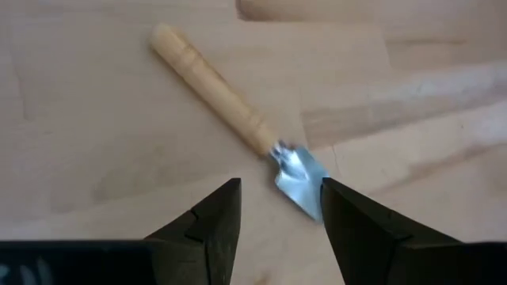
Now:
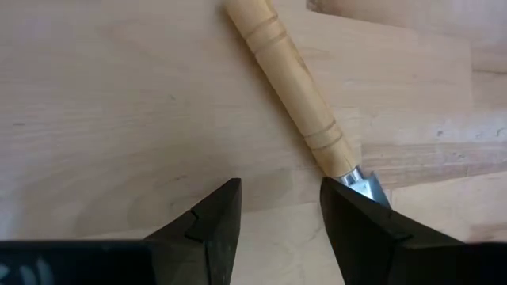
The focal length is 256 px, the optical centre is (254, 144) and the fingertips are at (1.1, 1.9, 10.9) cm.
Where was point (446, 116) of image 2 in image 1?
[370, 84]
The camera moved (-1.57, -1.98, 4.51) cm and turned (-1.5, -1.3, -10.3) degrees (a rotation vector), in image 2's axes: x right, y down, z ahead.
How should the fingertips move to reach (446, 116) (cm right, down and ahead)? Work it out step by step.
Same point in image 1: (370, 84)
Lens distortion: small
Corrected for the turn = (370, 84) rotated by (1.5, 1.3, 10.3) degrees = (387, 99)
Disparity in x = 387 - 446 = -59 px
Pixels from centre = 387 - 254 = 133 px
Depth = (focal length · move right - pixels from centre · move ahead) / disparity = (256 · (-1.57) - 133 · 4.51) / (-59) = (-401.92 - 599.83) / (-59) = -1001.75 / (-59) = 17.0 cm
Right of the camera = (x - centre x) · depth / focal length = (446 - 254) · 17.0 / 256 = 12.8 cm
Down from the camera = (y - centre y) · depth / focal length = (116 - 144) · 17.0 / 256 = -1.9 cm
Offset = (right, down, depth) - fingertips = (12.8, -1.9, 17.0) - (1.1, 1.9, 10.9) = (11.7, -3.8, 6.1) cm
Would the fingertips close on that exact spot? no
